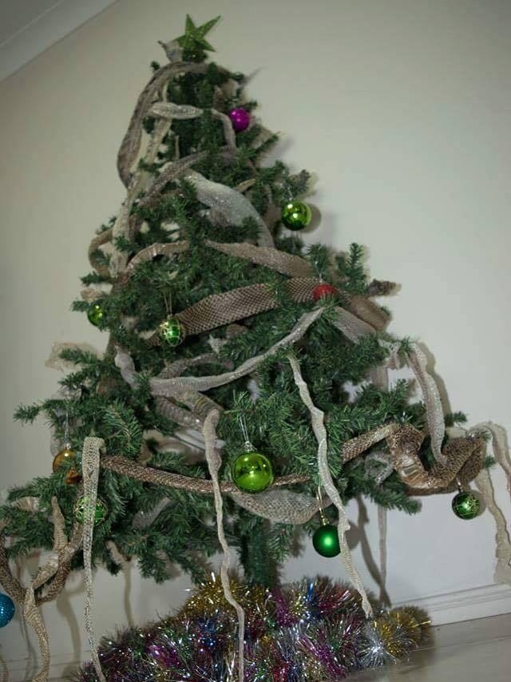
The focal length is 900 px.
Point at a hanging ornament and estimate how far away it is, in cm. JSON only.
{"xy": [251, 467], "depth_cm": 173.8}
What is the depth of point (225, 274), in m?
2.11
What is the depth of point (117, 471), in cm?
182.9
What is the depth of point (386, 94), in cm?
258.5
